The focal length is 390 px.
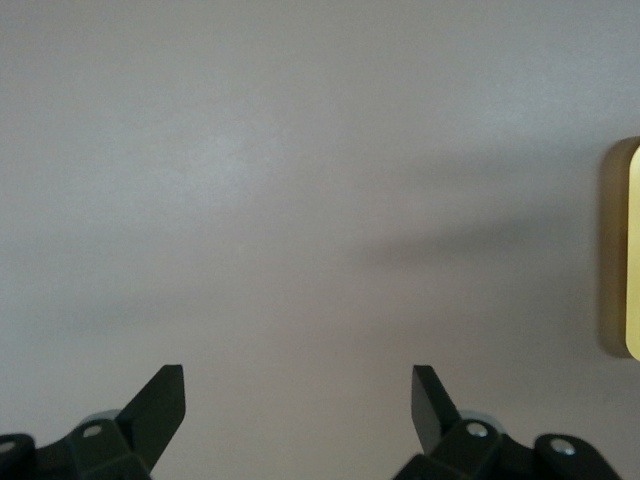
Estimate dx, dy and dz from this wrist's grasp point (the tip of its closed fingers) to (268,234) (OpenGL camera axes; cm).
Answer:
(-5.4, 7.4, -29.7)

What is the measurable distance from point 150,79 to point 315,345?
14.48 inches

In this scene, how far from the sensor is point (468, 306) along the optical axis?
0.459m

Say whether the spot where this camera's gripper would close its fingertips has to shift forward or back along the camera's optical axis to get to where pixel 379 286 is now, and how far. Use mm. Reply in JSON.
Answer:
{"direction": "forward", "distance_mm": 298}

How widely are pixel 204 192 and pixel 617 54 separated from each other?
47.1 cm

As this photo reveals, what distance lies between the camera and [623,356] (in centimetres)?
45.6

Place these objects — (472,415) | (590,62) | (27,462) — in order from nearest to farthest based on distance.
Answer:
(27,462) < (590,62) < (472,415)

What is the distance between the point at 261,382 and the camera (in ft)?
1.626

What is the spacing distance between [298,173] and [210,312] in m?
0.204

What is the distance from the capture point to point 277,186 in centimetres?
45.1

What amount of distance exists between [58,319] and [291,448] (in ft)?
1.143

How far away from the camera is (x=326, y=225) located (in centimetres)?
45.4

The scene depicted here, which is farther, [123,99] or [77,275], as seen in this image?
[77,275]

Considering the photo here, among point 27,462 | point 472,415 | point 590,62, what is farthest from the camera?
point 472,415

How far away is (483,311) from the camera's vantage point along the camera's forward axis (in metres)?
0.459

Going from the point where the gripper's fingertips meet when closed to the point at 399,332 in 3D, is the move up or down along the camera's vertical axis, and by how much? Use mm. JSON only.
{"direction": "down", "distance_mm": 45}

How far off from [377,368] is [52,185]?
457mm

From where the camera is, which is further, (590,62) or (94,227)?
(94,227)

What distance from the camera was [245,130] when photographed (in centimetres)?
44.2

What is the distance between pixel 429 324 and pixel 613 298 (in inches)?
8.37

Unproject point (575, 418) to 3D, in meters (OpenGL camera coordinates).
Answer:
(0.311, -0.215, -0.473)

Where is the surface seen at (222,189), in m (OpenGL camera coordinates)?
(-0.118, 0.064, -0.455)

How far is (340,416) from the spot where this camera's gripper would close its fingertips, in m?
0.369

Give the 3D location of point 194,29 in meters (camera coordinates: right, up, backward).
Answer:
(-0.143, 0.238, -0.426)

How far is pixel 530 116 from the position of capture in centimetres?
41.8

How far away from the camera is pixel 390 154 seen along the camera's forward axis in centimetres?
43.5

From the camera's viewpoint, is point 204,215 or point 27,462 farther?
point 204,215
